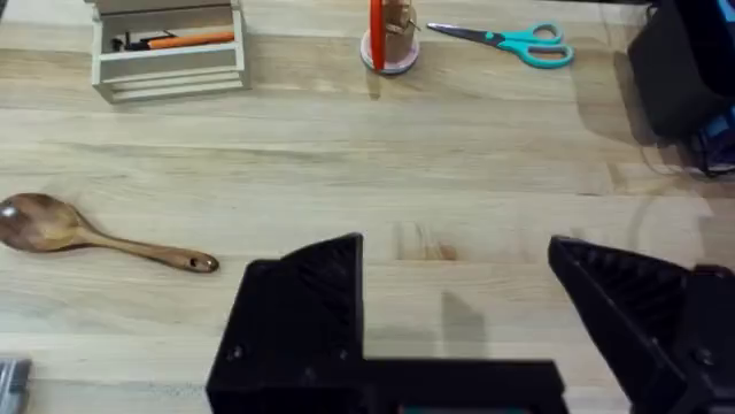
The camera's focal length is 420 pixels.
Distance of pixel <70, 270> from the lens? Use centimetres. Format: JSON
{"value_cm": 47.8}

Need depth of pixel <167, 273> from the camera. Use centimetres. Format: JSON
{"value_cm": 48.3}

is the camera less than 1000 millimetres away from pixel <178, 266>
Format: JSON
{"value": true}

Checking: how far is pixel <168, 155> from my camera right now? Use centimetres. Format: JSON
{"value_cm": 53.0}

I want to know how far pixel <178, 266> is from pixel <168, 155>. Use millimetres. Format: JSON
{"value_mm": 148}

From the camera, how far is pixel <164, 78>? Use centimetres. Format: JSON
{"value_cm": 55.4}

